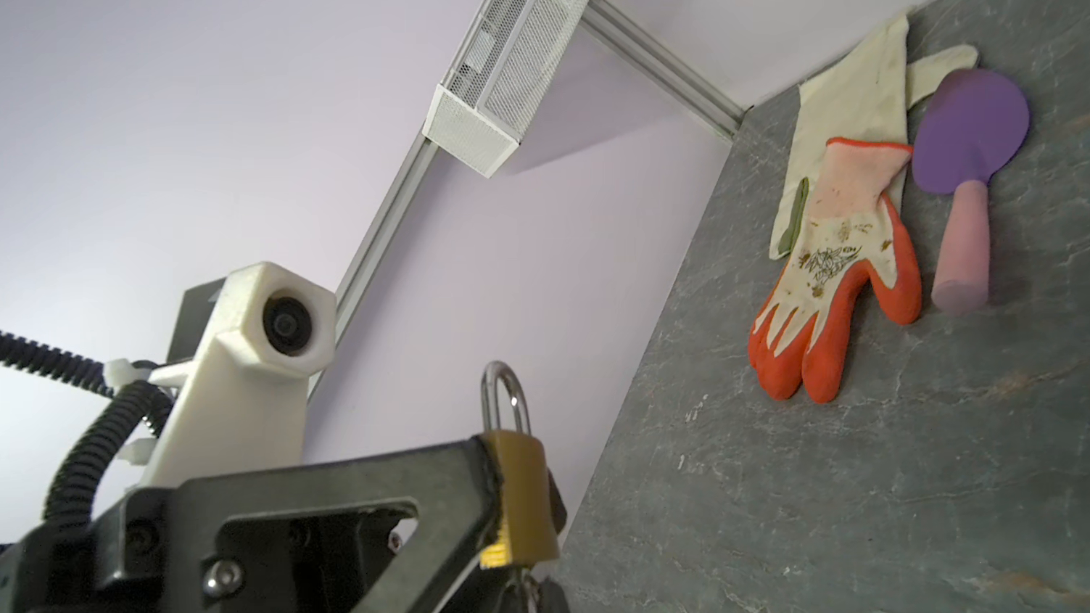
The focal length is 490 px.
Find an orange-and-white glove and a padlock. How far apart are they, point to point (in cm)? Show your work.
Orange-and-white glove: at (851, 247), depth ≈ 40.0 cm
Padlock: at (528, 540), depth ≈ 9.5 cm
Offset in the image plane ≈ 28.3 cm
Depth offset = 40.0 − 9.5 = 30.5 cm
Distance = √(offset in the image plane² + depth offset²) = √(28.3² + 30.5²) = 41.6 cm
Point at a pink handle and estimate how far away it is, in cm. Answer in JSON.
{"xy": [963, 262], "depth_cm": 29.5}
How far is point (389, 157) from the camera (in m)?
0.644
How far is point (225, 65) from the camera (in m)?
0.600
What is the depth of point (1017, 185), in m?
0.322
